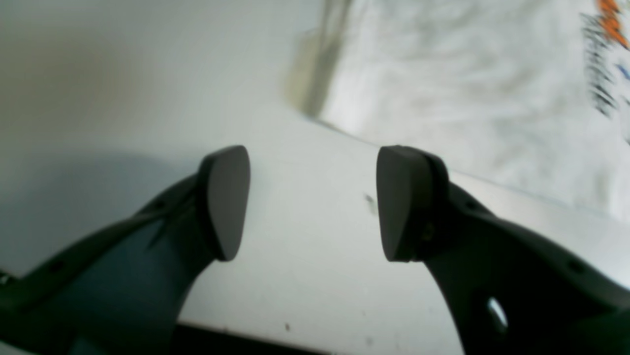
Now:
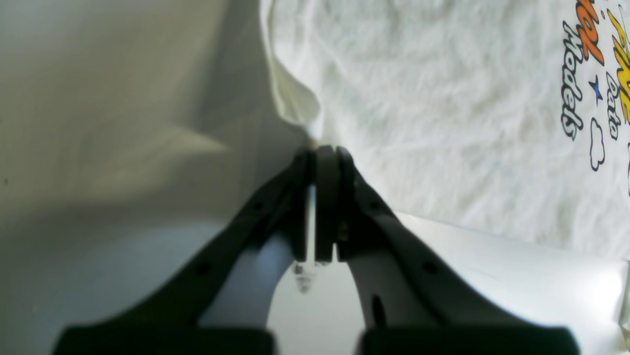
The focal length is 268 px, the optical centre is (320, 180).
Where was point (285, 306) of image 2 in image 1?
[358, 226]
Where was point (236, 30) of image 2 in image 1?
[326, 64]
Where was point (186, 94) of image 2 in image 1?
[302, 102]
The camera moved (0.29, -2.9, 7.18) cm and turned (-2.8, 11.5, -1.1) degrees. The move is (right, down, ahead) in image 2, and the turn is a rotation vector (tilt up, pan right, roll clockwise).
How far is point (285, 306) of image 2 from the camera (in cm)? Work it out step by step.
Same point in image 1: (358, 226)
Lens distortion: small
With the camera's turn undone = (358, 226) rotated by (2.8, -11.5, 1.1) degrees = (303, 212)
Shift in y = 212 - 306 = -94 px
Pixels from centre = 212 - 180 = 32 px
Depth = (focal length × move down - pixels from centre × move ahead) / shift = (268 × (-2.9) - 32 × 7.18) / (-94) = (-777.2 - 229.76) / (-94) = -1006.96 / (-94) = 10.7 cm
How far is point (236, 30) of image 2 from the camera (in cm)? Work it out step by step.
Same point in image 1: (326, 64)
Lens distortion: small
With the camera's turn undone = (326, 64) rotated by (2.8, -11.5, 1.1) degrees = (274, 46)
Shift in x = 274 - 236 = 38 px
Pixels from centre = 274 - 320 = -46 px
Depth = (focal length × move right - pixels from centre × move ahead) / shift = (268 × 0.29 - (-46) × 7.18) / 38 = (77.72 - (-330.28)) / 38 = 408 / 38 = 10.7 cm
